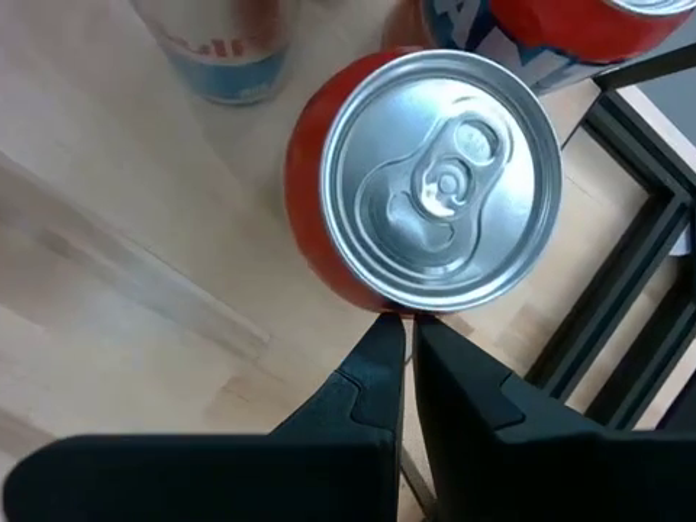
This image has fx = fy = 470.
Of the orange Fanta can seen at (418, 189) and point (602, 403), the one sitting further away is point (602, 403).
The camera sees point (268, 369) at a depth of 266 millimeters.
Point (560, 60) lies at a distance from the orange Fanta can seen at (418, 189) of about 60 millimeters.
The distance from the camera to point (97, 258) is 245 millimeters.
